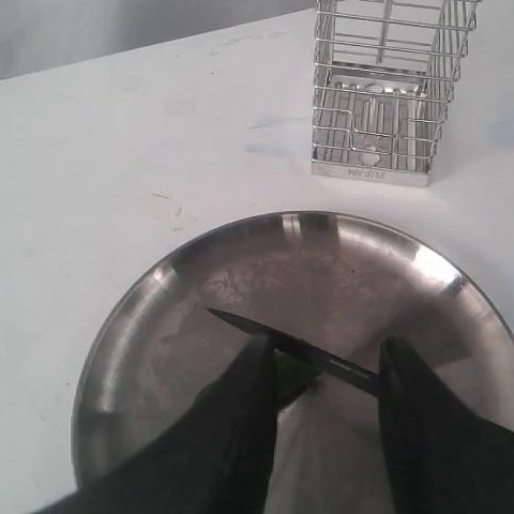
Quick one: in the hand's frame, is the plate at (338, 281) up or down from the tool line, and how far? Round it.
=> It's 9 centimeters down in the gripper's frame.
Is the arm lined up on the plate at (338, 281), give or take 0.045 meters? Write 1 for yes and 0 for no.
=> 0
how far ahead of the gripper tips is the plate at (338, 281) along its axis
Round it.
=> 23 centimeters from the fingertips.
